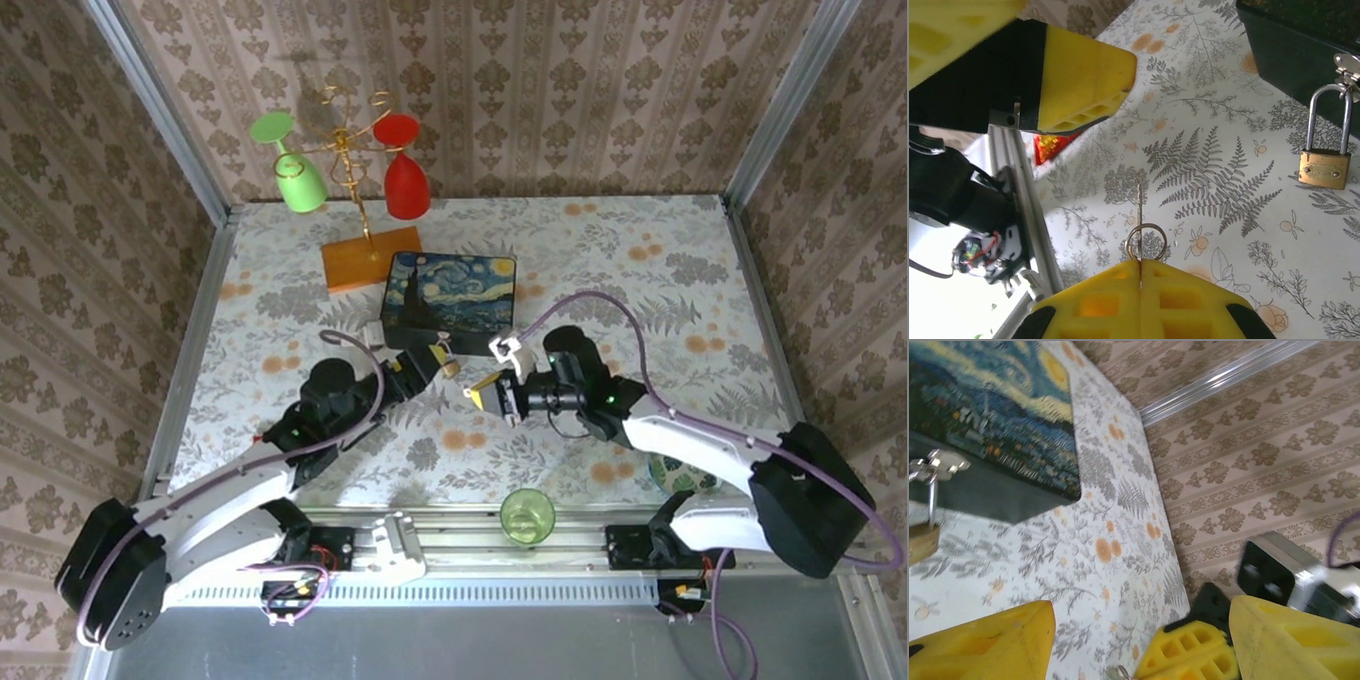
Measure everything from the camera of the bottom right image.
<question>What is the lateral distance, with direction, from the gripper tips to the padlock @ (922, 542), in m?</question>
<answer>left by 0.152 m</answer>
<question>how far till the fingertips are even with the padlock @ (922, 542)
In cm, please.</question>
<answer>about 9.1 cm</answer>
